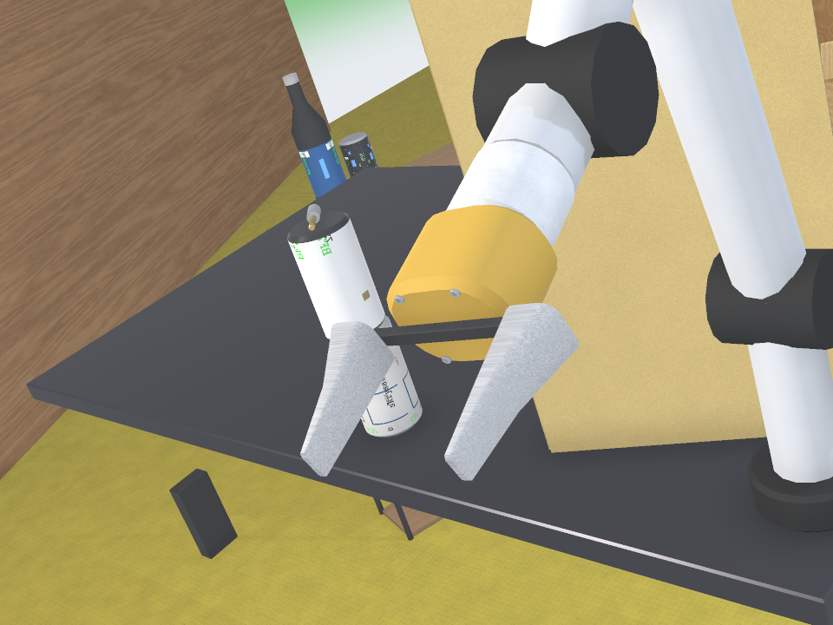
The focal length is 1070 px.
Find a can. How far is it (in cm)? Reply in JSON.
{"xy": [336, 272], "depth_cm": 105.8}
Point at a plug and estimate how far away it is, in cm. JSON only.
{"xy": [313, 215], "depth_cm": 106.5}
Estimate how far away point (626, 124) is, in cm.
58.4
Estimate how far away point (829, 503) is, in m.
0.802
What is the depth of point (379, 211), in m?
1.822
